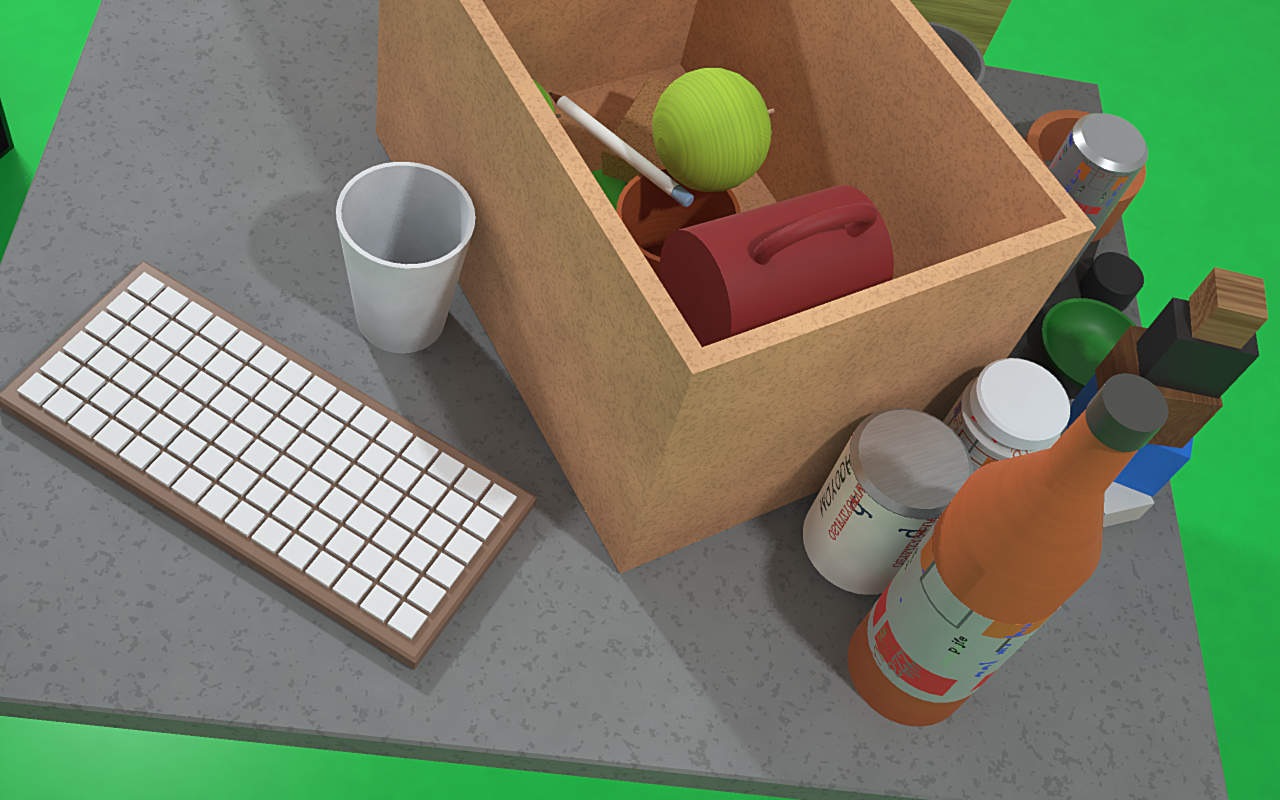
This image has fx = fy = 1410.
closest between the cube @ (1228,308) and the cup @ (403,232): The cube
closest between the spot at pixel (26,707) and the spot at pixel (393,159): The spot at pixel (26,707)
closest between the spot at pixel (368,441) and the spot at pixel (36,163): The spot at pixel (368,441)
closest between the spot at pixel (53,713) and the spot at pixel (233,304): The spot at pixel (53,713)
